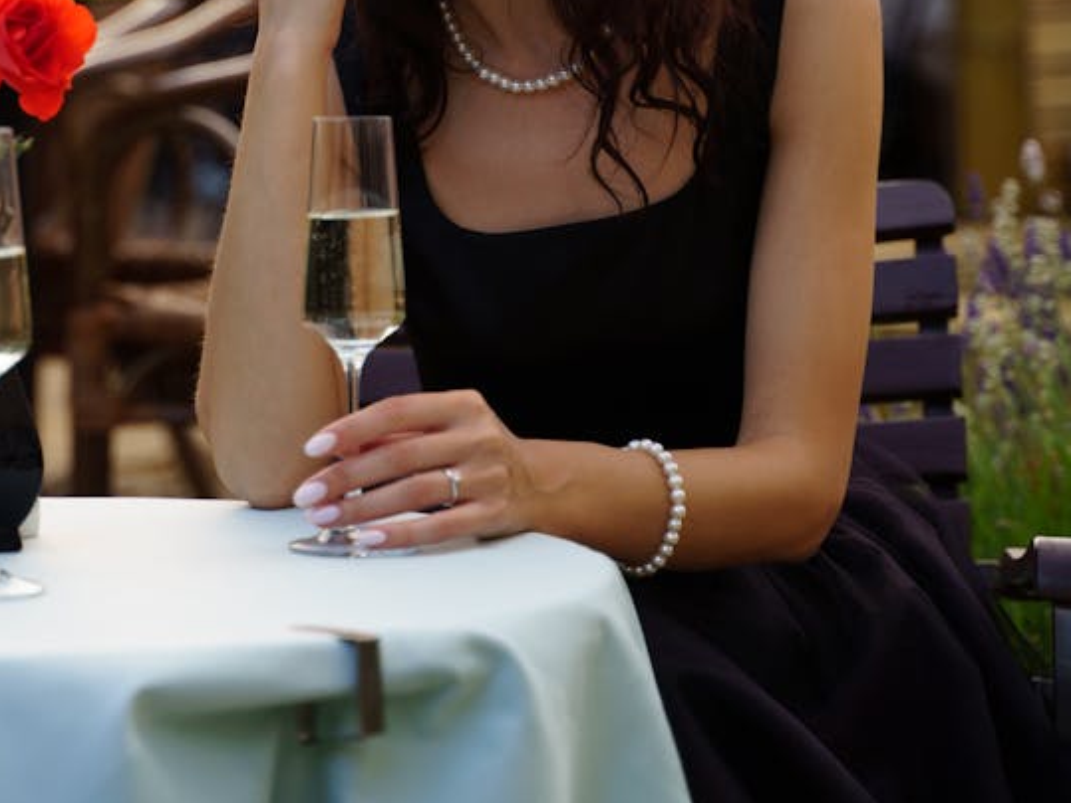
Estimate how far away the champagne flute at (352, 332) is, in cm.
170.2
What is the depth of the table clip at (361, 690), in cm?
142.5
